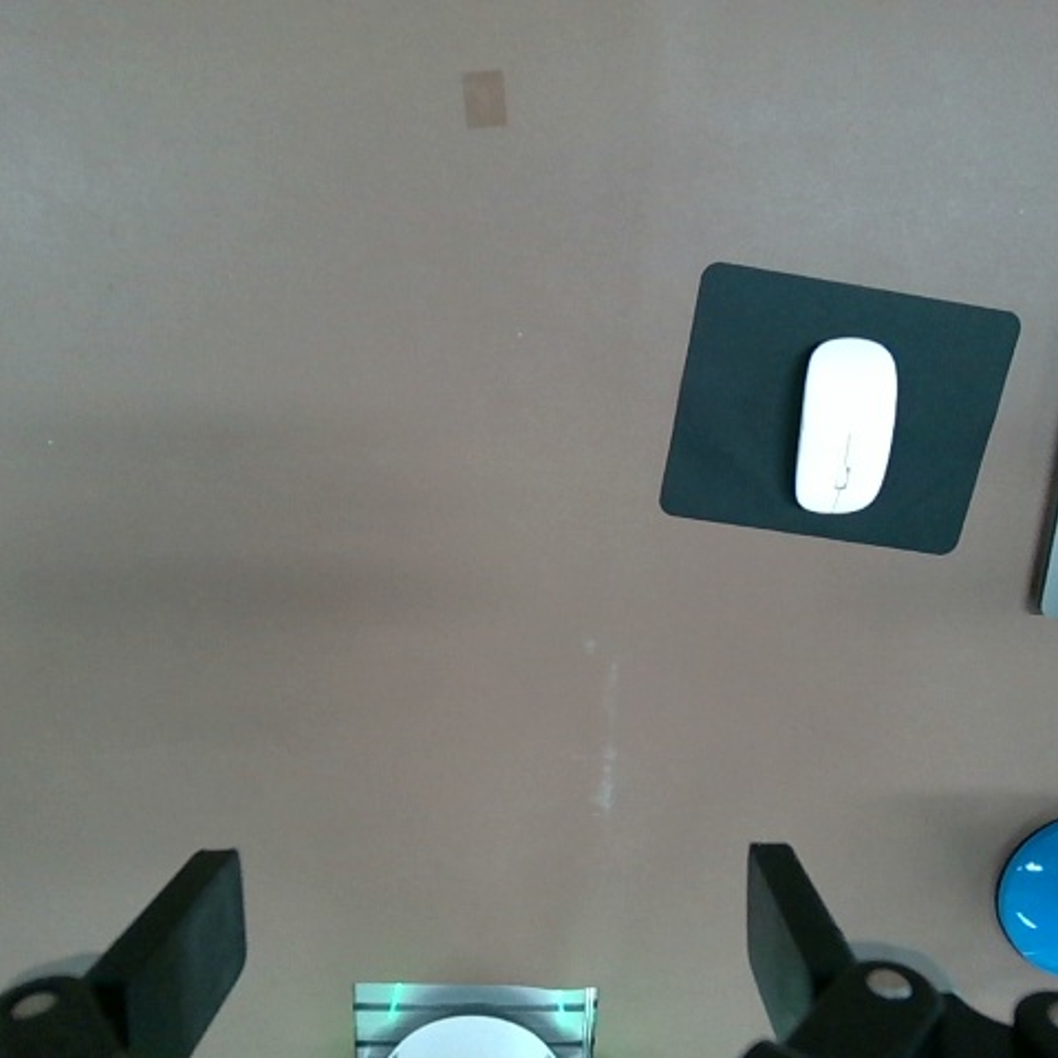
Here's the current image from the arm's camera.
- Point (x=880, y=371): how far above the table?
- 0.7 in.
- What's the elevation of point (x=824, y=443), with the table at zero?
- 0.9 in.
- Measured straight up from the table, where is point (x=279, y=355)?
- 0.0 in.
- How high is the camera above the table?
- 21.6 in.
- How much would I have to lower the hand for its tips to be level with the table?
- 16.1 in.
